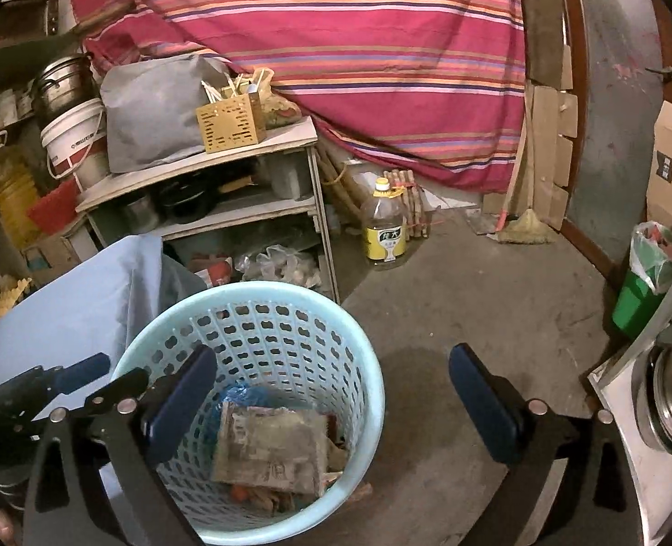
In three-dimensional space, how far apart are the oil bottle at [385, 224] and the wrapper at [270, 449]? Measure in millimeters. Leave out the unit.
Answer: 842
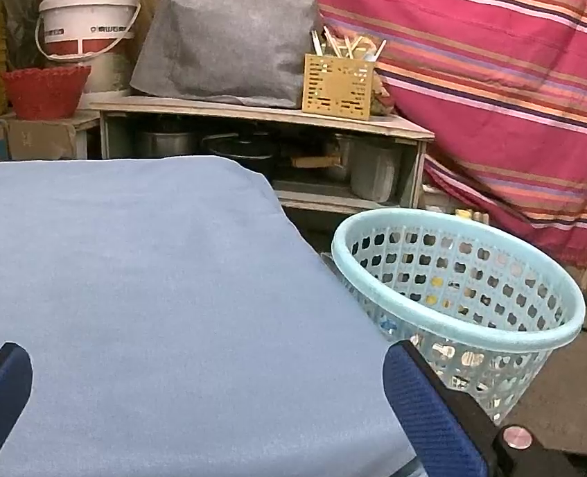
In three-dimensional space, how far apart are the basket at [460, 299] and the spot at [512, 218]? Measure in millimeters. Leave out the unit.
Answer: 1040
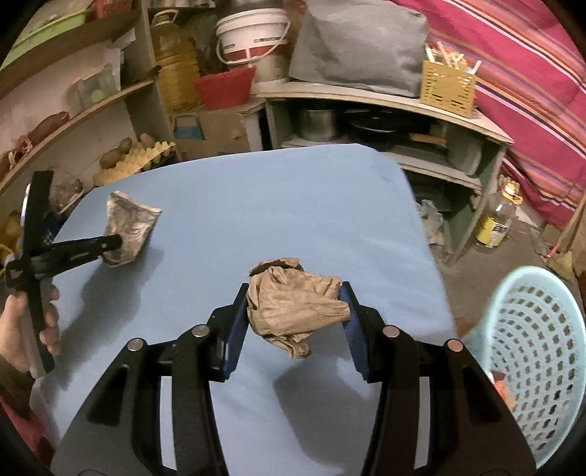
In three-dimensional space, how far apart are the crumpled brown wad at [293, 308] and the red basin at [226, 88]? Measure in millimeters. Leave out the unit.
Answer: 731
